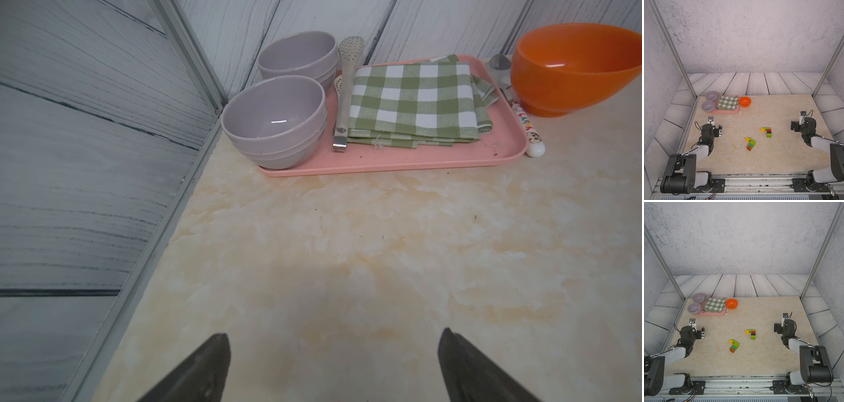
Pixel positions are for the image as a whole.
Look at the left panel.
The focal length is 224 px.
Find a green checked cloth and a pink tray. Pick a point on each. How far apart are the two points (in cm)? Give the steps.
Green checked cloth: pixel (413, 97), depth ~ 28.3 cm
Pink tray: pixel (399, 162), depth ~ 24.7 cm
Gap across the image ~ 8.9 cm
Depth gap = 28.3 - 24.7 = 3.6 cm
Distance = sqrt(gap across the image**2 + depth gap**2) = sqrt(8.9**2 + 3.6**2) = 9.6 cm
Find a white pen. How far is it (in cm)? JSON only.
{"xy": [530, 135], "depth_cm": 23.8}
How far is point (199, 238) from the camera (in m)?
0.241
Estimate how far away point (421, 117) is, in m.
0.263
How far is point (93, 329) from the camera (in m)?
0.242
